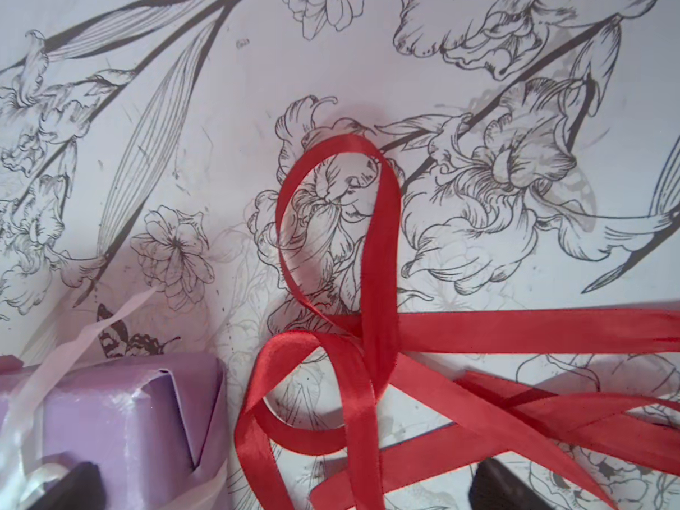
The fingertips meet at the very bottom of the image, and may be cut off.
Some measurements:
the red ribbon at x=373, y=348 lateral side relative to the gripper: Right.
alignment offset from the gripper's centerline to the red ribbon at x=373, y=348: 4.4cm to the right / 3.3cm down.
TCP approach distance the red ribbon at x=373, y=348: 9.5cm.
